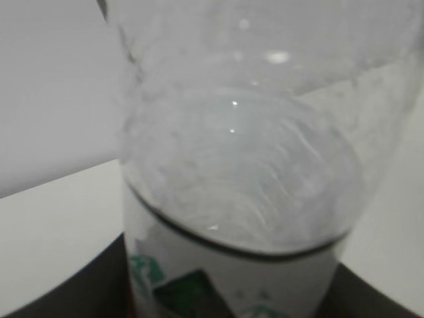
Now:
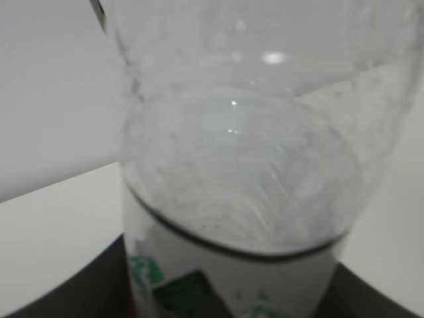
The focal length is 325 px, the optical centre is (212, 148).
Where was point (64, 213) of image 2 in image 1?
[65, 210]
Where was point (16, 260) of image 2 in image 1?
[16, 256]
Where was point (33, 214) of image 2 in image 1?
[33, 211]
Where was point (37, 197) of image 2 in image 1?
[37, 193]
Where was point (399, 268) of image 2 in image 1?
[401, 269]
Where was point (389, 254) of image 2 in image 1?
[390, 254]
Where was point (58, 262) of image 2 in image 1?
[58, 258]
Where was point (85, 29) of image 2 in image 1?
[88, 25]
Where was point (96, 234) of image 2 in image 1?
[96, 231]
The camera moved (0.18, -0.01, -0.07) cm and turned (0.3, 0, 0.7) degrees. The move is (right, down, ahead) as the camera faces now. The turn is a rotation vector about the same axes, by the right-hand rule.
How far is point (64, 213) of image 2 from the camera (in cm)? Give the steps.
Same point in image 1: (65, 210)
Lens distortion: small
With the camera's turn undone = (65, 210) rotated by (-0.3, 0, -0.7) degrees = (66, 214)
Disparity in x = 66 - 64 = 2 px, too small to triangulate
Depth ~ 32.6 cm
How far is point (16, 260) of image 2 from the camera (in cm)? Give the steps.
Same point in image 1: (16, 256)
Lens distortion: small
With the camera's turn undone = (16, 256) rotated by (-0.3, 0, -0.7) degrees = (17, 260)
Disparity in x = 17 - 16 = 1 px, too small to triangulate
Depth ~ 29.1 cm
